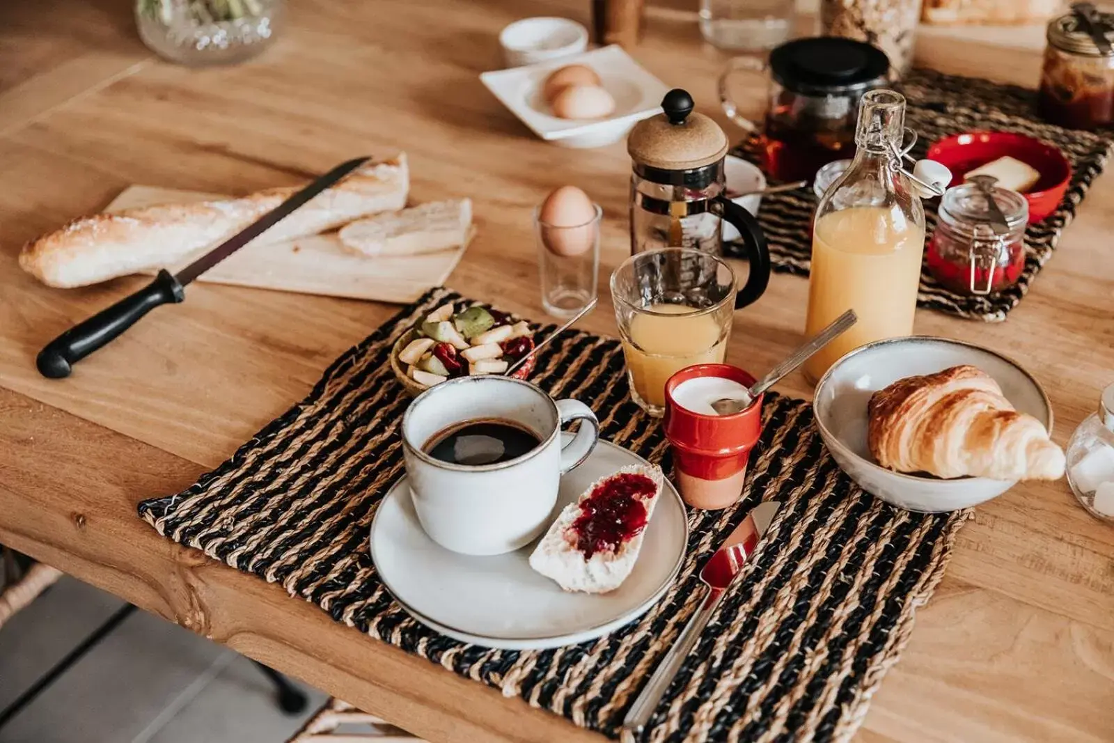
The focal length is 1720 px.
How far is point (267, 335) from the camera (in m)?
1.361
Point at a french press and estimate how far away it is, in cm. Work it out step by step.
Position in the image: (690, 191)
Edge pixels: (649, 118), (750, 303)
Size in pixels = √((750 − 649)² + (303 − 118)²) = 211 px
Actual size ≈ 15.5 cm
Depth = focal length × actual size ÷ size in pixels = 1720 × 15.5 ÷ 211 = 126.4 cm
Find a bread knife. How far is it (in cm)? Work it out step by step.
Position in the image: (170, 284)
Edge pixels: (39, 371), (367, 157)
Size in pixels = √((367 − 39)² + (371 − 157)²) = 392 px
Actual size ≈ 30.6 cm
Depth = focal length × actual size ÷ size in pixels = 1720 × 30.6 ÷ 392 = 134.3 cm
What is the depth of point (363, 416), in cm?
125.5
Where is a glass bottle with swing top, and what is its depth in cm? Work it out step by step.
Position in the image: (869, 239)
Edge pixels: (816, 381), (894, 91)
Size in pixels = √((894 − 816)² + (381 − 91)²) = 300 px
Actual size ≈ 21.5 cm
Depth = focal length × actual size ÷ size in pixels = 1720 × 21.5 ÷ 300 = 123.3 cm
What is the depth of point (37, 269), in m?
1.405
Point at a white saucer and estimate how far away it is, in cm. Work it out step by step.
Position in the image: (512, 579)
Edge pixels: (384, 584), (681, 562)
Size in pixels = √((681 − 384)² + (584 − 562)²) = 298 px
Actual size ≈ 18.7 cm
Depth = focal length × actual size ÷ size in pixels = 1720 × 18.7 ÷ 298 = 107.9 cm
